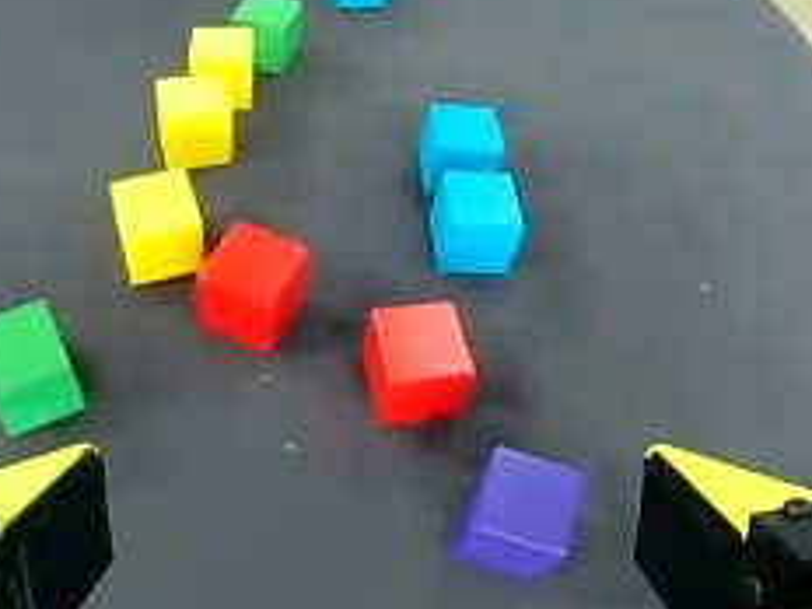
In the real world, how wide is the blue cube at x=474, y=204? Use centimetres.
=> Looks like 3.5 cm.
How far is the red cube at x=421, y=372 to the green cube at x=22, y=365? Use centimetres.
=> Around 12.7 cm, point to point.
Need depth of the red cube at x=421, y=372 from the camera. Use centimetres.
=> Roughly 23.1 cm from the viewpoint.
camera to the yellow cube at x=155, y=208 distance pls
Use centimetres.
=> Roughly 26.4 cm from the viewpoint.
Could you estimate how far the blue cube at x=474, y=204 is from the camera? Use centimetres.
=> It's about 29.0 cm away.
